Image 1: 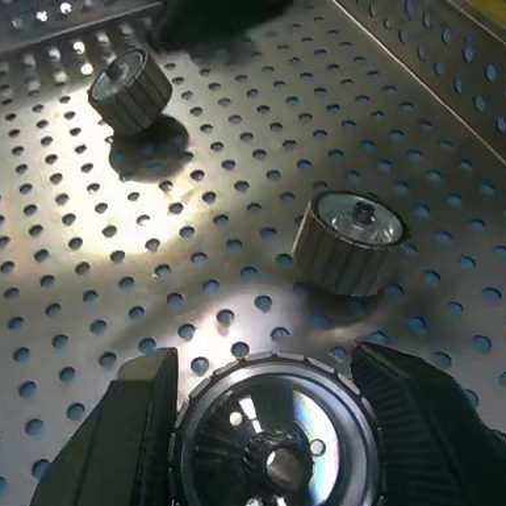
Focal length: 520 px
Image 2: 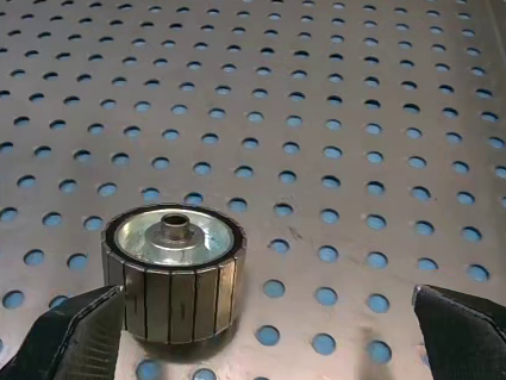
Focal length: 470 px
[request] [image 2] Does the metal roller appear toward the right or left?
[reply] left
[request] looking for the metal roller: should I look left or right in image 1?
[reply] right
